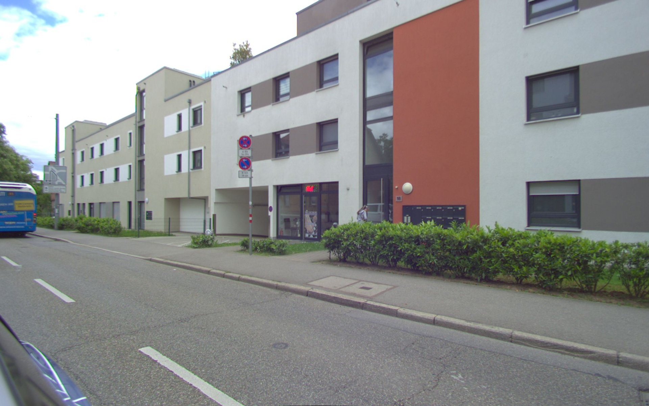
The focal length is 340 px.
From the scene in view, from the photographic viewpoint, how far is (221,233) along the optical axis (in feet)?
69.6

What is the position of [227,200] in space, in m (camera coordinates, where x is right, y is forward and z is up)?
(-5.84, 21.47, 0.07)

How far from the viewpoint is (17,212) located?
1965 cm

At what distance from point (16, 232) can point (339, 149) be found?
19618mm

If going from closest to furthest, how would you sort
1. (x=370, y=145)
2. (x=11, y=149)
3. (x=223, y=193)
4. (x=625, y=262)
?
(x=625, y=262)
(x=370, y=145)
(x=223, y=193)
(x=11, y=149)

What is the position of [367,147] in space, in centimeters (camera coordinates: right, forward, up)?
(204, 1433, 226)

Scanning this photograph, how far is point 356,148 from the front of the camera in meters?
13.9

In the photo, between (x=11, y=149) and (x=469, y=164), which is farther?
(x=11, y=149)

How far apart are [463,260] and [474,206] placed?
4.80m

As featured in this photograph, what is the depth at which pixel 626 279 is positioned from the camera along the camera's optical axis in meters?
6.55

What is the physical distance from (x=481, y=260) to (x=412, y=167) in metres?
6.20

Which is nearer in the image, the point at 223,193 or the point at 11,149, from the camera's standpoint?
the point at 223,193

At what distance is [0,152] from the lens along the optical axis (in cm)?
5957

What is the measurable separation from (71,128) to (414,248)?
166 ft

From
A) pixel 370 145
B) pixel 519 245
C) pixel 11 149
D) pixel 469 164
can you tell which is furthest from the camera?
pixel 11 149

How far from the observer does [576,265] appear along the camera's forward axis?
551 cm

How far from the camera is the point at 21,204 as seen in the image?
19788mm

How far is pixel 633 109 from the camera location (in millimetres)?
8363

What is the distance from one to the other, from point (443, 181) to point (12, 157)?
84.4m

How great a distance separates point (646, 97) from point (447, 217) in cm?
563

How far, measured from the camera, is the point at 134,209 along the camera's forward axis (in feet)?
95.0

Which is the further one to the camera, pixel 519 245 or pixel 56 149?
pixel 56 149

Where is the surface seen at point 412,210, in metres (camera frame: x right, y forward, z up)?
(3.36, 12.12, -0.30)
